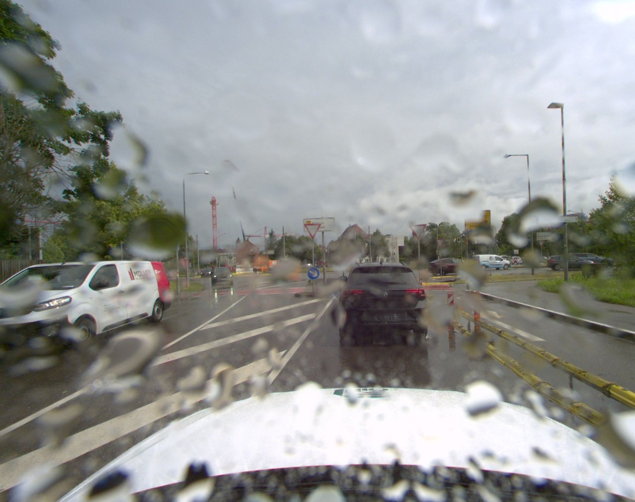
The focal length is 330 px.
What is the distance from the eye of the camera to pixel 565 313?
8093 millimetres

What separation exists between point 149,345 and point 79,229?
1226 inches

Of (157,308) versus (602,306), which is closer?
(602,306)

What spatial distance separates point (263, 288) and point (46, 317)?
1735 centimetres

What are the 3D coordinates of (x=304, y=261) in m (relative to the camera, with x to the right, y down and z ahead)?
(-0.50, 0.48, 15.84)

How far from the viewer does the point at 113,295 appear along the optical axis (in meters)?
8.57

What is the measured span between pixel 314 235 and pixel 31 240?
11.3m

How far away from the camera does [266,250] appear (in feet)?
210

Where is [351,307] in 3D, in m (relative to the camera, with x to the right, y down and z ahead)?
(0.67, 1.05, 6.17)

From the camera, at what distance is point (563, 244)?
65.0 meters

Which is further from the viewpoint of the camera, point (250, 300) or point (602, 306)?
point (250, 300)

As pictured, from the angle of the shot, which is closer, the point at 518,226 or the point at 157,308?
the point at 157,308

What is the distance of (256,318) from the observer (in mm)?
9865

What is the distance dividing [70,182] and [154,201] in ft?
42.3

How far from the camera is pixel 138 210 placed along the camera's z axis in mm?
31766

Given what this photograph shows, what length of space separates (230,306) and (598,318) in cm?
1198

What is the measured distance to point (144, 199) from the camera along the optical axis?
135 feet

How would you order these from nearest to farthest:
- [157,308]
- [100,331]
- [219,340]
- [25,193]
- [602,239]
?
[219,340]
[100,331]
[157,308]
[25,193]
[602,239]

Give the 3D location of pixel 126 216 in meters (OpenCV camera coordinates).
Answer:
(-16.55, -2.95, 31.92)

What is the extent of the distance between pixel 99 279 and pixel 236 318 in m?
3.47

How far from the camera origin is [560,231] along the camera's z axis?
6397 cm

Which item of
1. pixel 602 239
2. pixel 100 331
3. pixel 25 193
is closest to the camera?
pixel 100 331

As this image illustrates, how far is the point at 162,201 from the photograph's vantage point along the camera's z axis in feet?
111
